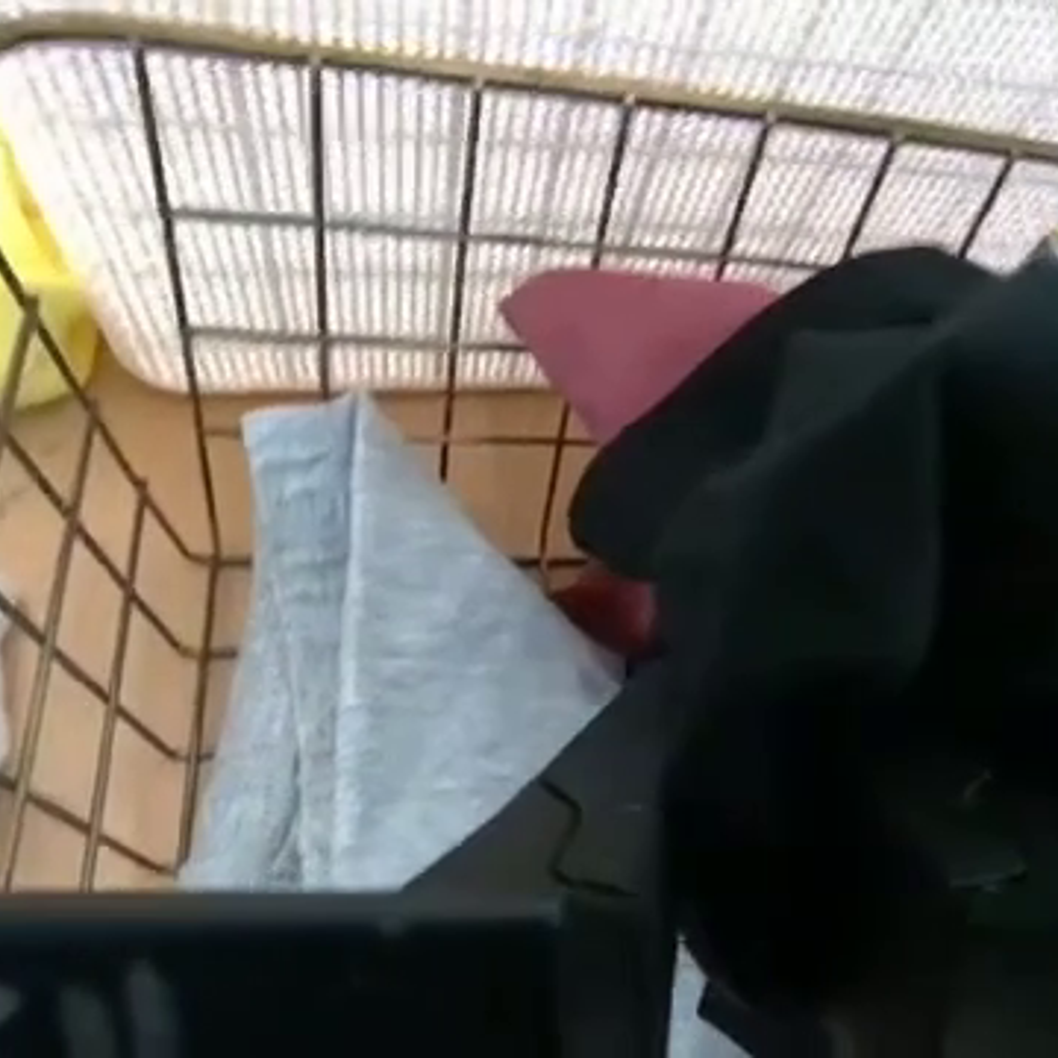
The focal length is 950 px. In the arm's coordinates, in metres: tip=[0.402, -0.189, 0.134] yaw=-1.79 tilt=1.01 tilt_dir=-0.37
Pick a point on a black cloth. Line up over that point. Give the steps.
Black cloth: at (1009, 559)
Going straight down, the gripper lands at: (718, 695)
Error right in the picture ≈ 0.014 m
Error up in the picture ≈ -0.004 m
Picture right, in the arm's axes = (cos(yaw), sin(yaw)) = (cos(-1.79), sin(-1.79)) = (-0.217, -0.976)
Picture up, in the arm's axes = (-sin(yaw), cos(yaw)) = (0.976, -0.217)
Move = error right · picture right + error up · picture up = 0.014 · (-0.217, -0.976) + (-0.004) · (0.976, -0.217) = (-0.007, -0.013) m
New position = tip + move = (0.402, -0.189) + (-0.007, -0.013) = (0.395, -0.202) m
Distance to move = √((-0.007)² + (-0.013)²) = 0.015 m
Lined up already (within 0.02 m)? 0.015 < 0.02, so yes
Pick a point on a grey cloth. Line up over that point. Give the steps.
Grey cloth: at (377, 692)
Going straight down, the gripper lands at: (718, 695)
Error right in the picture ≈ -0.040 m
Error up in the picture ≈ 0.030 m
Picture right, in the arm's axes = (cos(yaw), sin(yaw)) = (cos(-1.79), sin(-1.79)) = (-0.217, -0.976)
Picture up, in the arm's axes = (-sin(yaw), cos(yaw)) = (0.976, -0.217)
Move = error right · picture right + error up · picture up = -0.040 · (-0.217, -0.976) + 0.030 · (0.976, -0.217) = (0.038, 0.033) m
New position = tip + move = (0.402, -0.189) + (0.038, 0.033) = (0.440, -0.156) m
Distance to move = √(0.038² + 0.033²) = 0.050 m
Lined up already (within 0.02 m)? 0.050 ≥ 0.02, so no
